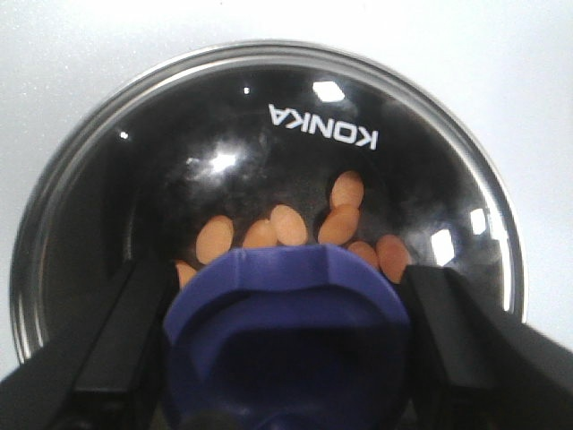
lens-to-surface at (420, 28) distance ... 24.2 centimetres.
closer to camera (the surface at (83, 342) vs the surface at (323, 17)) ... The surface at (83, 342).
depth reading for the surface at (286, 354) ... 9.2 centimetres.
